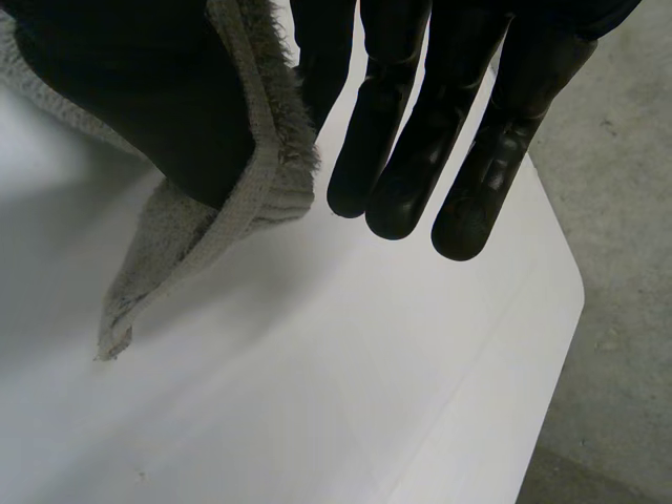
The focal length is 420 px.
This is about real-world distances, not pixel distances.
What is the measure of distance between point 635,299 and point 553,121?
0.978ft

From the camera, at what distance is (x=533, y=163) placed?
0.64 m

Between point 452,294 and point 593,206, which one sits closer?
point 452,294

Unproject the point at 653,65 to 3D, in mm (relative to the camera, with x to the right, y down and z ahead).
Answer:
(400, -228, 510)

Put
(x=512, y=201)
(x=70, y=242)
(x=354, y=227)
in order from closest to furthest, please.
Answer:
(x=70, y=242) → (x=354, y=227) → (x=512, y=201)

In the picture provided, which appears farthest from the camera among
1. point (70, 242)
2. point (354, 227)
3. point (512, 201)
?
point (512, 201)

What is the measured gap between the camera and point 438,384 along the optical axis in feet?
1.10

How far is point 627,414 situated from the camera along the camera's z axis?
69.7 centimetres

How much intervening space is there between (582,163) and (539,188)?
6.6 cm

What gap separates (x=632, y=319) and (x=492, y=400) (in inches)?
15.90

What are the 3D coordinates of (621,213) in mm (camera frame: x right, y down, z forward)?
(416, -50, 591)

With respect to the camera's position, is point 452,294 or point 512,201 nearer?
point 452,294

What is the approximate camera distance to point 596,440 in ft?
2.47

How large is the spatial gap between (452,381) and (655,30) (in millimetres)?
497

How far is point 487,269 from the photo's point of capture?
0.43 m

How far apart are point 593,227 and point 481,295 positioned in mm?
335

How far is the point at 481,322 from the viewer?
398mm

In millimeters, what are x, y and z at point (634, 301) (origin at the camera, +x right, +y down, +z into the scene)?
(461, 81, 624)

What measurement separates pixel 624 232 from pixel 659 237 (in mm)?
42

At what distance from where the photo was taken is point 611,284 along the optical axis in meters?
0.63

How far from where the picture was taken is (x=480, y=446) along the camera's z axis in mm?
362

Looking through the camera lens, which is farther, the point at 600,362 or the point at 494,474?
the point at 600,362

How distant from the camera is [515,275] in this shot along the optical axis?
47.3 centimetres
